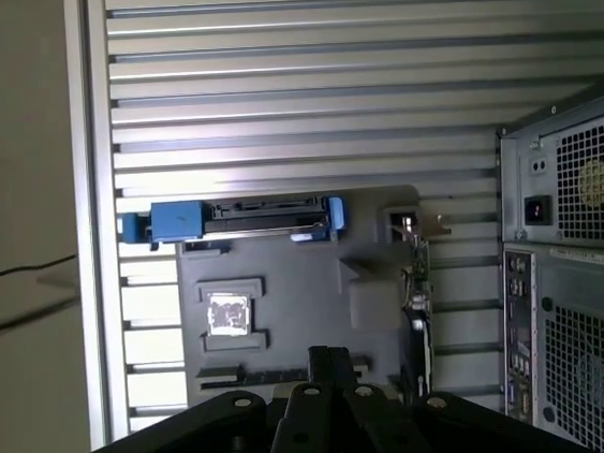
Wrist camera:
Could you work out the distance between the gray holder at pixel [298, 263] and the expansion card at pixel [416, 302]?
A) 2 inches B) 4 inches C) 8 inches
B) 4 inches
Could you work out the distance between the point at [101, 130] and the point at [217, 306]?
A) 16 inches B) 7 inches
B) 7 inches
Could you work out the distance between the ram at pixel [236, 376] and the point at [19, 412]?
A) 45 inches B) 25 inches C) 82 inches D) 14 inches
A) 45 inches
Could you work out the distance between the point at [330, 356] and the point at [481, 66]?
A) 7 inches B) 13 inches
B) 13 inches
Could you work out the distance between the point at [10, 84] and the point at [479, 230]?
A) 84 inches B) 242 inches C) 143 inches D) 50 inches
D) 50 inches
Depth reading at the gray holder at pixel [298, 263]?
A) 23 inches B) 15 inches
B) 15 inches
